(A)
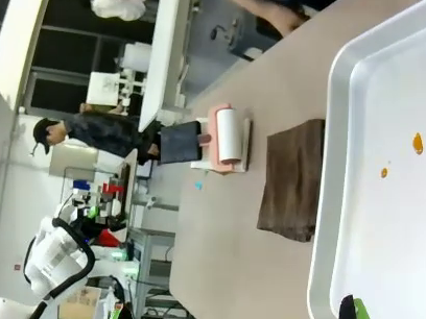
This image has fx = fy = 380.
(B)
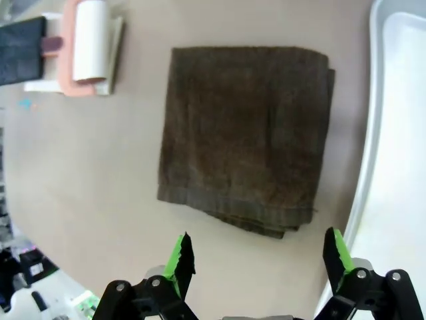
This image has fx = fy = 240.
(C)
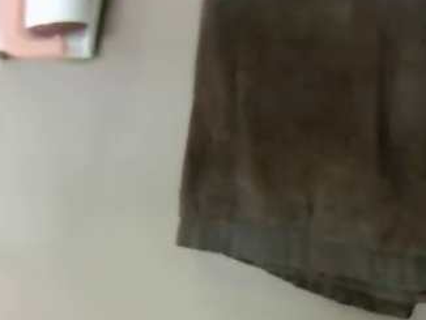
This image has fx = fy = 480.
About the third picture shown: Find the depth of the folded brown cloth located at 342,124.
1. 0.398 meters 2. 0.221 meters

2

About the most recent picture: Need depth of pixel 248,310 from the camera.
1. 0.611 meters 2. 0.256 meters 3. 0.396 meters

2

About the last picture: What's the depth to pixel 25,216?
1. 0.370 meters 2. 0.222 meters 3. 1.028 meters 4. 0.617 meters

1

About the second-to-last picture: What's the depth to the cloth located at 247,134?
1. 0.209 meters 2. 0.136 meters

1

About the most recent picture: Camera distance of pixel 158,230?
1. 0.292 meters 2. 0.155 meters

1

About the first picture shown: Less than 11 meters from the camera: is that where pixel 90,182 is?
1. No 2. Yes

2

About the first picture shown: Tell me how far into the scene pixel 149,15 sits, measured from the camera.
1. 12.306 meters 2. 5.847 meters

2

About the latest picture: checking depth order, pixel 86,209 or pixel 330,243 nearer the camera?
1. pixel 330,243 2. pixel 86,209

1

